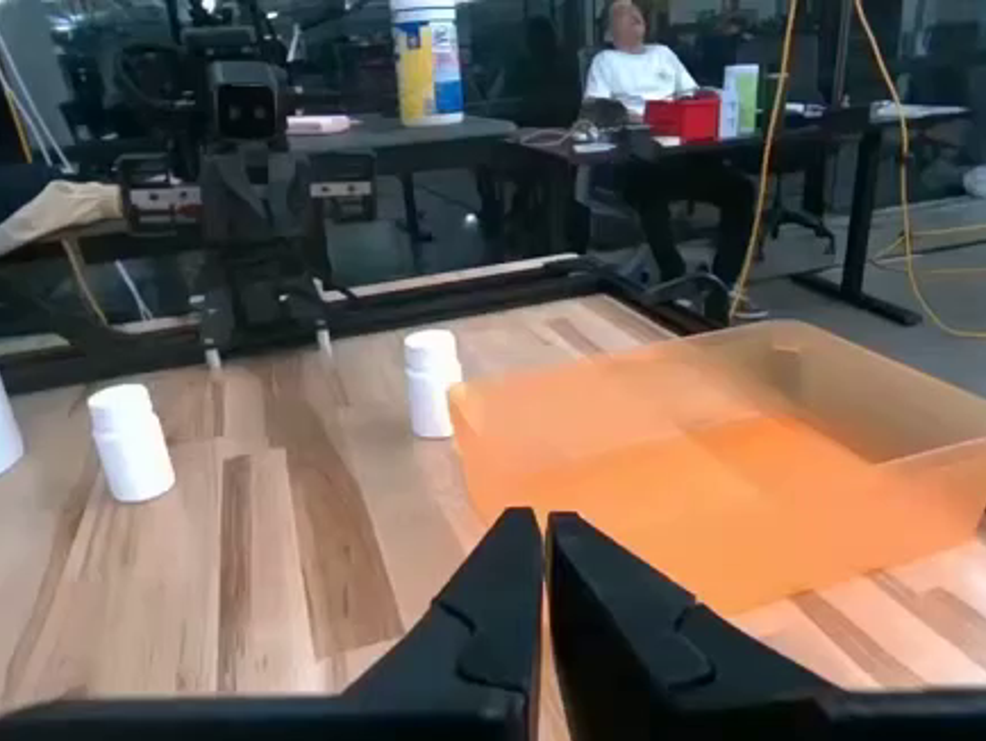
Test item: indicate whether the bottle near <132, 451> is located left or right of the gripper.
Hmm, left.
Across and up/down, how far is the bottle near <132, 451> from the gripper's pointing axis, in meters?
Move 0.24 meters to the left and 0.14 meters down.
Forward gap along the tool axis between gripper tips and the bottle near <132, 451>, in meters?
0.34 meters or so.
